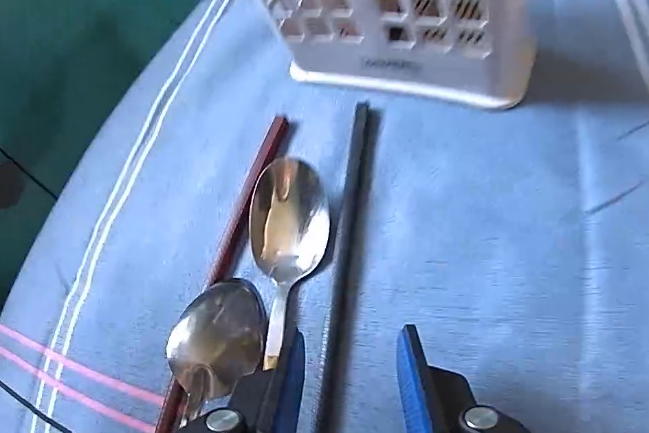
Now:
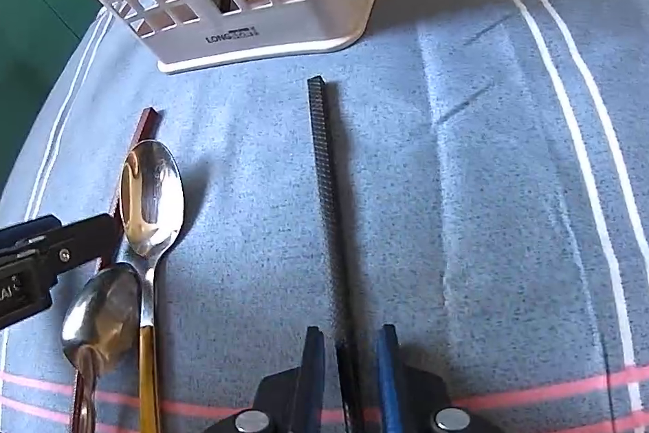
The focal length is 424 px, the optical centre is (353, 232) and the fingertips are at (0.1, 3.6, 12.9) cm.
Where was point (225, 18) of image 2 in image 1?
[391, 47]
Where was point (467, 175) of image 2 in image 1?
[611, 270]
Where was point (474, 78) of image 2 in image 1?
[622, 175]
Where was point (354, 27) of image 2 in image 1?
[514, 92]
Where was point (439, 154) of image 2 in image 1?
[588, 244]
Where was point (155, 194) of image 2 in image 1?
[300, 219]
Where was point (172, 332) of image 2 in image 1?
[301, 367]
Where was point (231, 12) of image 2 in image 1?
[400, 43]
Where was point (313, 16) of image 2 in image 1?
[486, 72]
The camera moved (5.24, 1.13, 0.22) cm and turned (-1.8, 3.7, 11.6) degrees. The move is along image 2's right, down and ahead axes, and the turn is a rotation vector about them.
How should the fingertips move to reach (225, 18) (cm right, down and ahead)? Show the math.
In image 1: (391, 47)
Lens distortion: too large to triangulate
Depth ≈ 19.0 cm
Right of the camera ≈ -6.6 cm
Down from the camera ≈ -10.9 cm
From the fingertips = (right, down, depth) - fingertips = (-6.6, -10.9, 19.0) - (0.1, 3.6, 12.9) = (-6.7, -14.5, 6.1) cm
If I closed now, would that point be between the fingertips? no
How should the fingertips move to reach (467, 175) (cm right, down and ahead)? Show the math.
In image 1: (611, 270)
Lens distortion: too large to triangulate
Depth ≈ 15.1 cm
Right of the camera ≈ 4.2 cm
Down from the camera ≈ -2.1 cm
From the fingertips = (right, down, depth) - fingertips = (4.2, -2.1, 15.1) - (0.1, 3.6, 12.9) = (4.1, -5.7, 2.2) cm
If I closed now, would that point be between the fingertips? no
